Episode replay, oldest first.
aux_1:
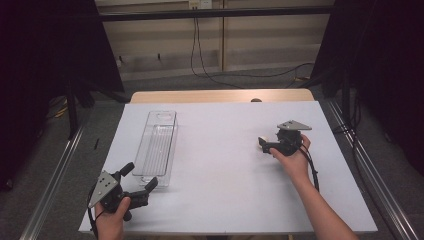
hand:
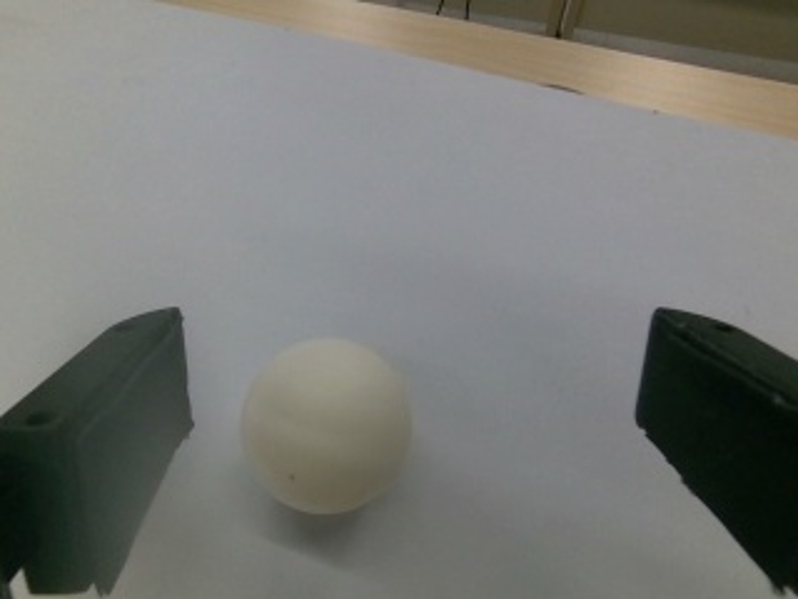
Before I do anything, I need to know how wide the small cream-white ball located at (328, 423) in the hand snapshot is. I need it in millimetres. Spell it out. thirty-eight millimetres
